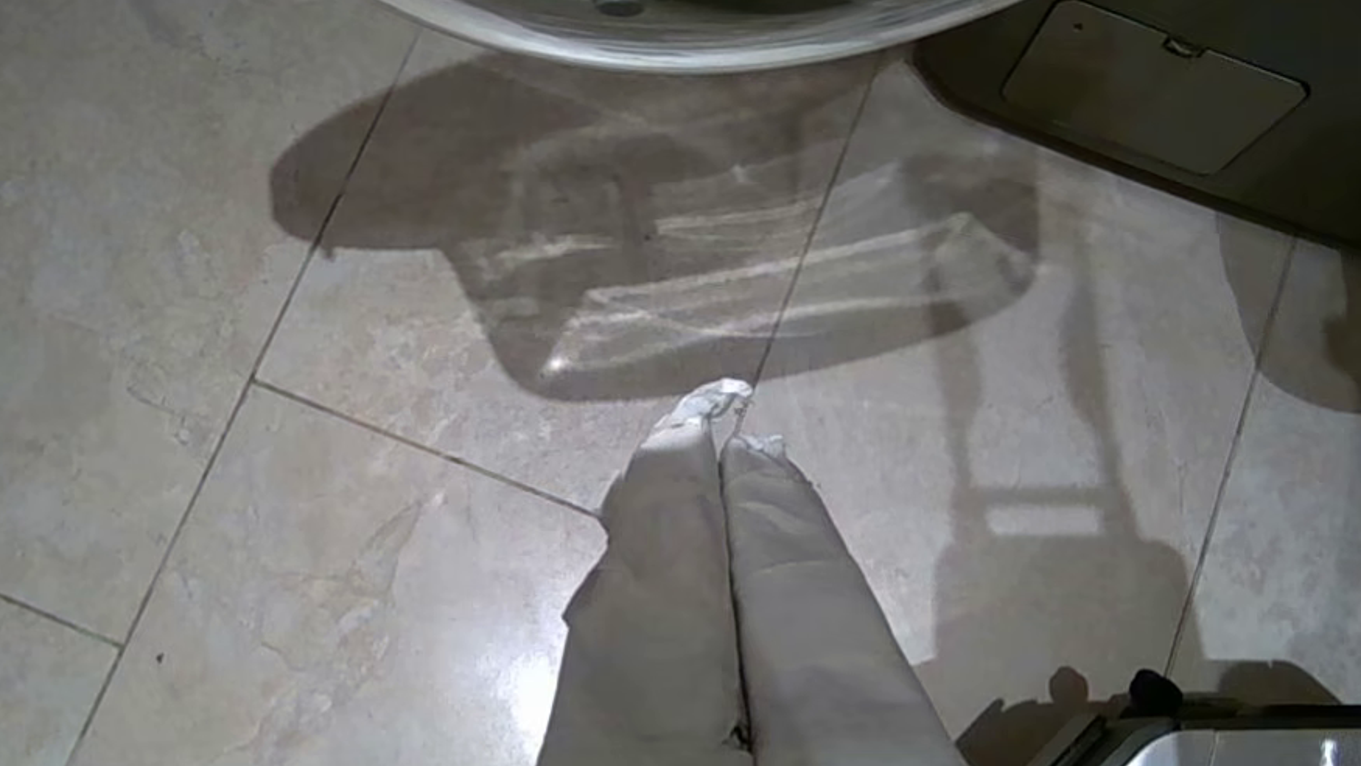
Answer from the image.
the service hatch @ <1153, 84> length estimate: 16.2 centimetres
